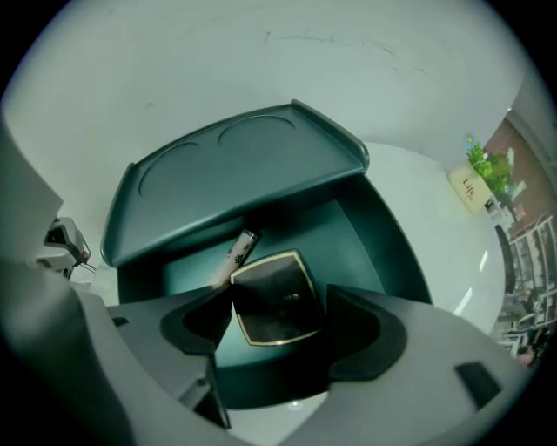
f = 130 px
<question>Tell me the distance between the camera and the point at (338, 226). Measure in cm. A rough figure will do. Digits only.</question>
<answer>13</answer>
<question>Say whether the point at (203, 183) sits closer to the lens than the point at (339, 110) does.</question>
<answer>Yes.</answer>
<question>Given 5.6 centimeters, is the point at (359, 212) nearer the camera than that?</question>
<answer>No.</answer>
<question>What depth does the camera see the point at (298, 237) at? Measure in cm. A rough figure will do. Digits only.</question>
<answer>13</answer>
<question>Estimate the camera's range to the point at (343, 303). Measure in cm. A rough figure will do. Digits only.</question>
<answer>8</answer>
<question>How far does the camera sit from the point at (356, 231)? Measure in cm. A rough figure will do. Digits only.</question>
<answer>13</answer>
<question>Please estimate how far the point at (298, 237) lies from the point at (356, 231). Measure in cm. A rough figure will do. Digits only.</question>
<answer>6</answer>
